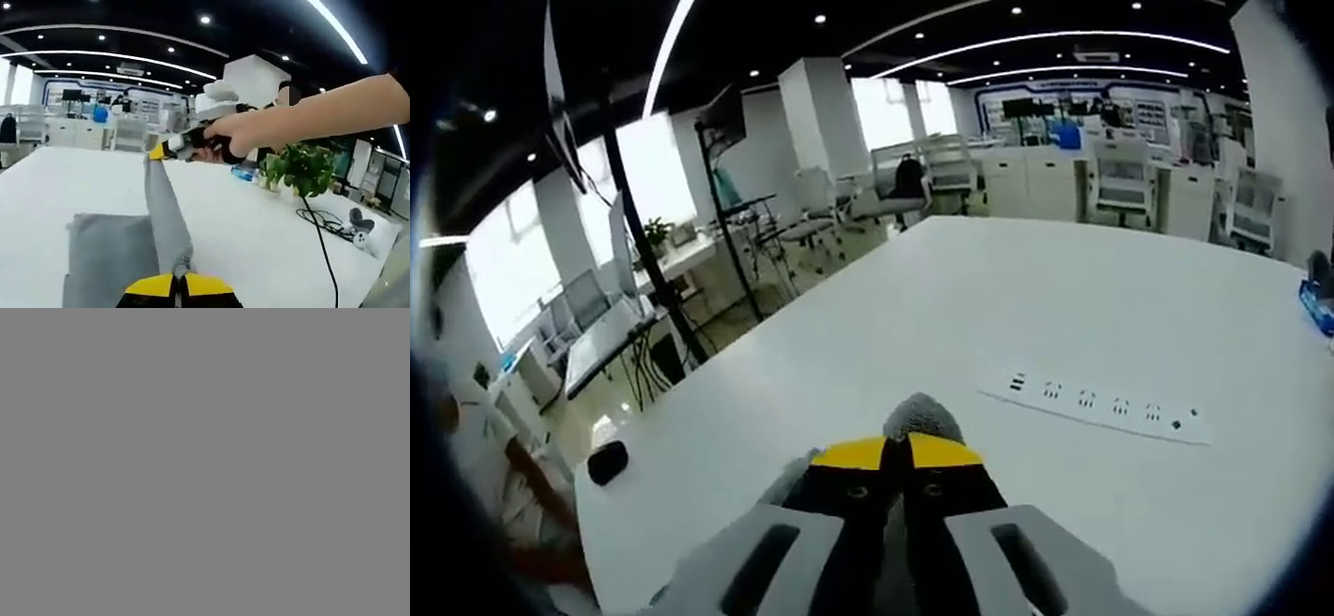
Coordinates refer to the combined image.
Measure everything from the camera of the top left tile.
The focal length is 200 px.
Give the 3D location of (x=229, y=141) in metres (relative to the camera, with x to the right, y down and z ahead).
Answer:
(0.039, -0.020, 0.313)

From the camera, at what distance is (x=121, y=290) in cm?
21.2

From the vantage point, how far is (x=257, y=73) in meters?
3.52

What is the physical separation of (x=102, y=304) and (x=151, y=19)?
4087 mm

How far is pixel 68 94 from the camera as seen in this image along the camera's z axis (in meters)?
4.58

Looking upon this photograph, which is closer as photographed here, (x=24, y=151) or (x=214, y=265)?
(x=214, y=265)

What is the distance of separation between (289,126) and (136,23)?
4.16 meters

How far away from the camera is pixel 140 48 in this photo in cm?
449.0

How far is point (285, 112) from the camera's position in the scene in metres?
0.24

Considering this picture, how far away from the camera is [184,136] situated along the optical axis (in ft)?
1.10

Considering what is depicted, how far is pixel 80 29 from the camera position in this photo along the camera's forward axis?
10.311ft

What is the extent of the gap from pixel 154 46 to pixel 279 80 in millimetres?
3031

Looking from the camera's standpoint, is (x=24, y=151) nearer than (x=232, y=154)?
No

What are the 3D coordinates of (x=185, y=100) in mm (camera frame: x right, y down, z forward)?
(-588, -1721, 6201)

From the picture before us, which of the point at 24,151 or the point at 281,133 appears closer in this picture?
the point at 281,133

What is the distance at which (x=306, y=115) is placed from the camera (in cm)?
22.1

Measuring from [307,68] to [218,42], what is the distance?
1944 mm
